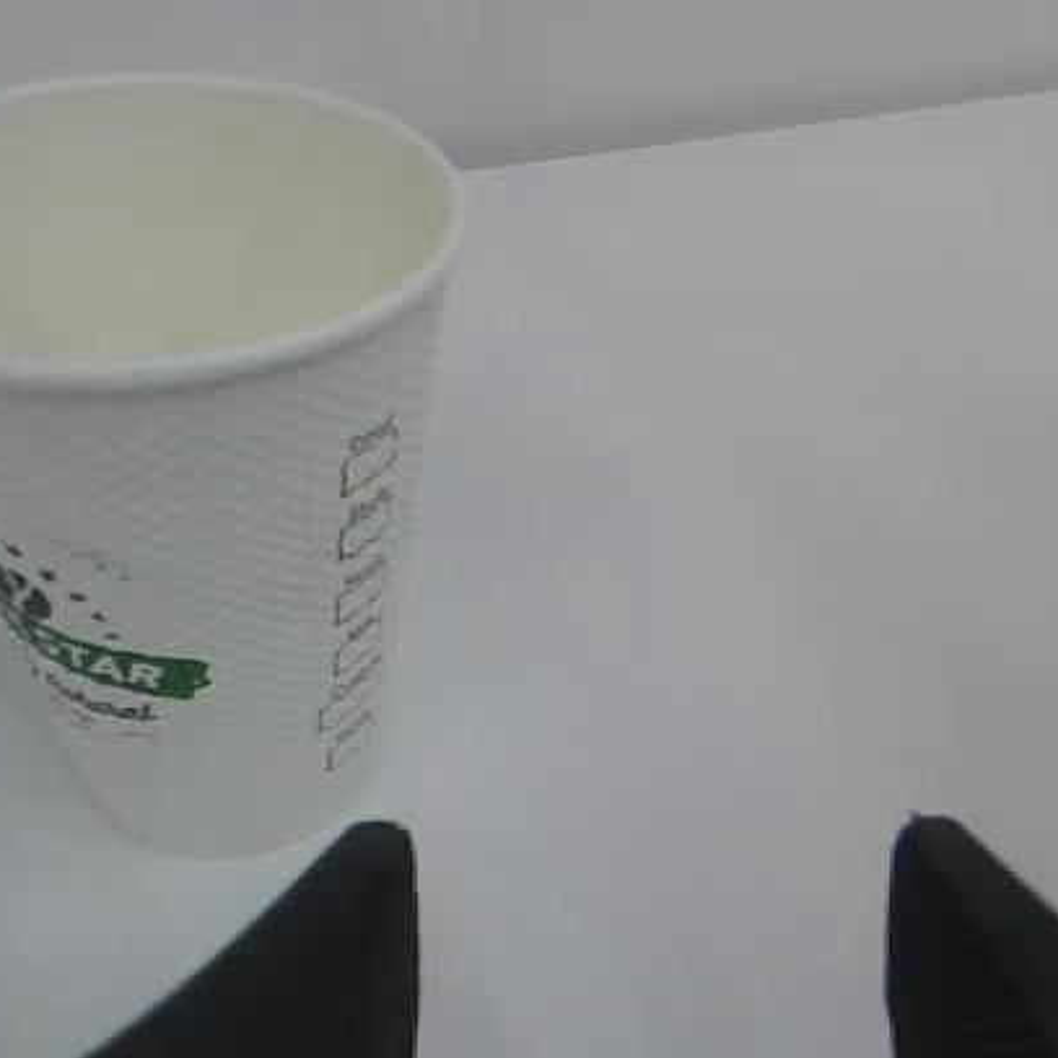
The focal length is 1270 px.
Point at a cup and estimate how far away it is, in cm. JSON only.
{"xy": [167, 465], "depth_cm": 16.0}
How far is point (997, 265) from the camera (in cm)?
43.1
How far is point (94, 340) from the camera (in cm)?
21.7
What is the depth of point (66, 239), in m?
0.206
